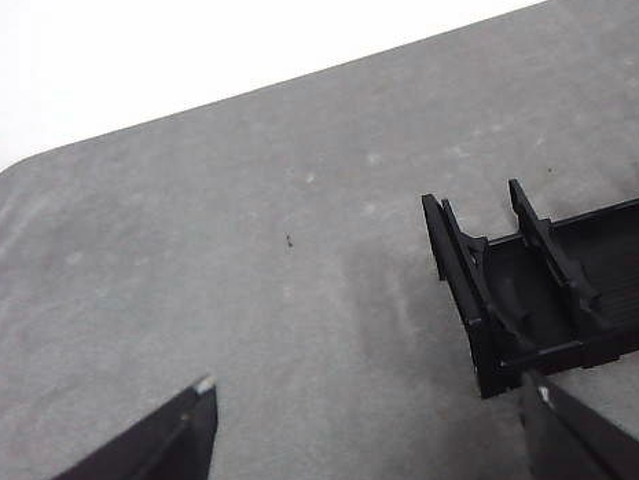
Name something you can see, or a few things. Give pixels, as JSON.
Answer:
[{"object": "rack", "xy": [580, 286]}]

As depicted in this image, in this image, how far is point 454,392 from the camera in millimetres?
401

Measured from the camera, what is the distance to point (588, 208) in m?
0.48

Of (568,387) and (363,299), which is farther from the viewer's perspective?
(363,299)

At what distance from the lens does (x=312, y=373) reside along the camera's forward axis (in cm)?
44.4

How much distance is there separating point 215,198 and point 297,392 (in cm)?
25.2

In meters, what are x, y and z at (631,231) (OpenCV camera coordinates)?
(0.229, -0.006, 0.443)

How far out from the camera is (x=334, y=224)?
548 millimetres

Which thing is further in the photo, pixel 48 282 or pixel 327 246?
pixel 48 282

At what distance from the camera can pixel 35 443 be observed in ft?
1.54

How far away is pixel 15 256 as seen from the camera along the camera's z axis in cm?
64.4

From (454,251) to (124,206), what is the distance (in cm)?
39.3

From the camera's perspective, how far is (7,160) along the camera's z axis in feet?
2.60

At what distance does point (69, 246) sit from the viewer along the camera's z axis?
63.1cm

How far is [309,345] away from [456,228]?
144 millimetres

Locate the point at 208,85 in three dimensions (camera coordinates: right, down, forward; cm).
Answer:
(-13.1, -18.3, 75.7)

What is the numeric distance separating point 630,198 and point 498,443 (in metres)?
0.23

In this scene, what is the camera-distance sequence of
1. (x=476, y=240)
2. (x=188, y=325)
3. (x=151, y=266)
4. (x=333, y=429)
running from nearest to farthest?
(x=333, y=429)
(x=476, y=240)
(x=188, y=325)
(x=151, y=266)
